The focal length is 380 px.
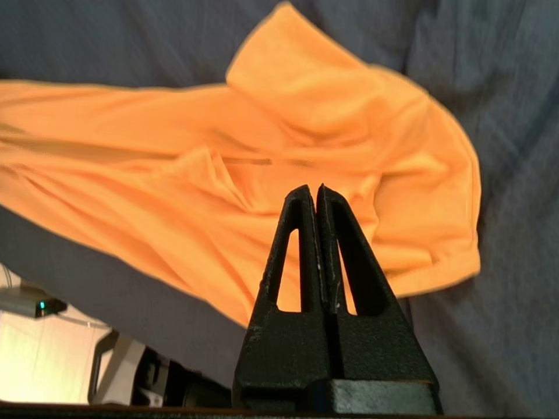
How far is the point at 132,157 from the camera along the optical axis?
1.078 ft

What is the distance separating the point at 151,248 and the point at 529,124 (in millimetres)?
291

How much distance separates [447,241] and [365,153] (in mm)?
76

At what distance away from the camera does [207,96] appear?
290mm

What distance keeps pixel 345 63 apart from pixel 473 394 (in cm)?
23.4

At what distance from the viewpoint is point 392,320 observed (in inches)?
3.23

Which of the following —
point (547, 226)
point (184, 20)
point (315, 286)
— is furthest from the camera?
point (184, 20)

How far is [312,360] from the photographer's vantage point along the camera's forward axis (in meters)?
0.075

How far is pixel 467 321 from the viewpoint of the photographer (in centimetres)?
22.8

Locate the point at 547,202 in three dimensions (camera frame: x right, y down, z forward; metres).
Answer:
(0.160, -0.004, 0.220)

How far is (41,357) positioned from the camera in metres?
1.179

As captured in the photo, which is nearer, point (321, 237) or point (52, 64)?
point (321, 237)

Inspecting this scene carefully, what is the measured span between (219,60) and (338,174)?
5.88 inches

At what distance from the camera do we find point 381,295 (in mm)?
88

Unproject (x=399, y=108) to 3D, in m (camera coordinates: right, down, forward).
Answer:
(0.076, -0.064, 0.235)

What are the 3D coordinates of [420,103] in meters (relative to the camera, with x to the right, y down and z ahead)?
(0.089, -0.067, 0.234)

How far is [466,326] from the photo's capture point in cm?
22.9

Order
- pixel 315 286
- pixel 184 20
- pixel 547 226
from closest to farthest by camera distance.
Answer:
pixel 315 286
pixel 547 226
pixel 184 20

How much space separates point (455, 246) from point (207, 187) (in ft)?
0.605

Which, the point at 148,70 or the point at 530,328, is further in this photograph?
the point at 148,70

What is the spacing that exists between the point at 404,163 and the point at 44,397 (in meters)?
1.424

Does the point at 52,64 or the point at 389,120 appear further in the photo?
the point at 52,64

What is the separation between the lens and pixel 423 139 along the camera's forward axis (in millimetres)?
237
